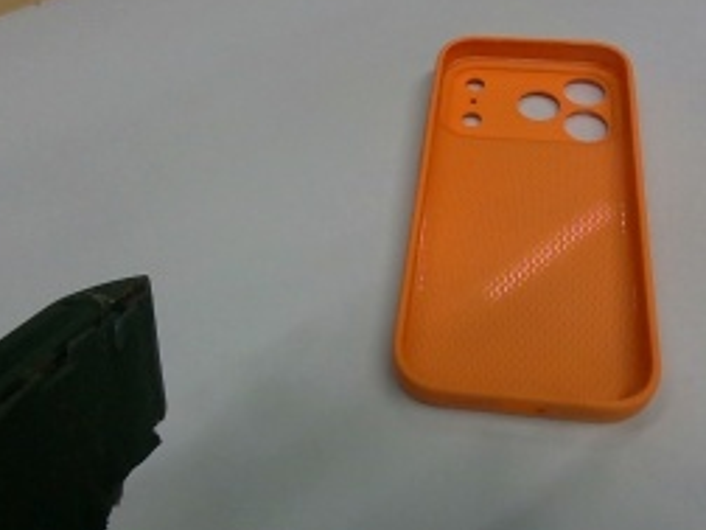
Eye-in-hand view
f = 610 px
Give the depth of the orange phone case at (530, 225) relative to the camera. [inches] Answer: 8.0
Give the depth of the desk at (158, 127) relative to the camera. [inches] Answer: 10.0
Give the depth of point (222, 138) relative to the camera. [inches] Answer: 9.7
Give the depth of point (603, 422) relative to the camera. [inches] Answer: 6.4
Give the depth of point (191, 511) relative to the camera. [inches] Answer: 6.5
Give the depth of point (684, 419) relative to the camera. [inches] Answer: 6.3
